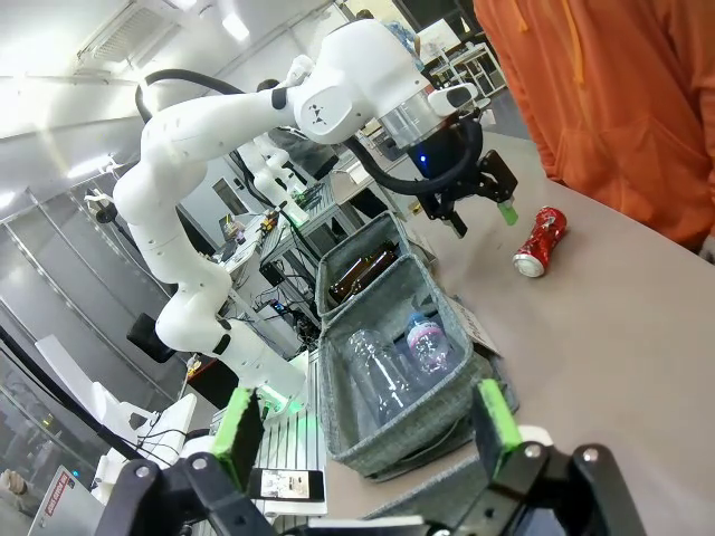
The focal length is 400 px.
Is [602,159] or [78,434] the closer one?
[602,159]

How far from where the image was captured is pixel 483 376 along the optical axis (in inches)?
16.10

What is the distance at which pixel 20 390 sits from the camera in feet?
7.500

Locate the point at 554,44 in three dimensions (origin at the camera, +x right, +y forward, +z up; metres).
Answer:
(0.322, 0.528, 0.386)

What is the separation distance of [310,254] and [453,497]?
218.4 centimetres

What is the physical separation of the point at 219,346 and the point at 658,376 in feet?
2.844

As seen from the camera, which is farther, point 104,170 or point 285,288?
point 104,170

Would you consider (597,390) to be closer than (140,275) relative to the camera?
Yes

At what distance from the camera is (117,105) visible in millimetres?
3314

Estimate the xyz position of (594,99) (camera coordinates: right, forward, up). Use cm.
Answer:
(37.6, 51.9, 28.5)

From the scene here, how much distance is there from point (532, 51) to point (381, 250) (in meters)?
0.553

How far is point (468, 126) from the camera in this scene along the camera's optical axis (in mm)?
477

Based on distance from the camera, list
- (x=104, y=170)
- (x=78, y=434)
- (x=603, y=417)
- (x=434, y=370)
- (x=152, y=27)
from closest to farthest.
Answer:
(x=603, y=417) < (x=434, y=370) < (x=152, y=27) < (x=78, y=434) < (x=104, y=170)

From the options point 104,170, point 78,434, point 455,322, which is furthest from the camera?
point 104,170

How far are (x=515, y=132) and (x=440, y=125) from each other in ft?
10.876

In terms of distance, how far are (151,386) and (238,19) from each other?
3972 mm

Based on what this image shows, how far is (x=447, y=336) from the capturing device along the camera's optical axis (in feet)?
1.814

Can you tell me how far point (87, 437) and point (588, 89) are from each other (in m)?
3.855

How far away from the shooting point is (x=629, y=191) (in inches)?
22.81

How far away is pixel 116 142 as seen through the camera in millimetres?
3988

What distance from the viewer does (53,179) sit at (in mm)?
3376

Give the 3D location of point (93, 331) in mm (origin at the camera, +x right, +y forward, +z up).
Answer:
(-2600, 3337, -511)

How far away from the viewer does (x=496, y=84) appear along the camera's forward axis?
4810 mm
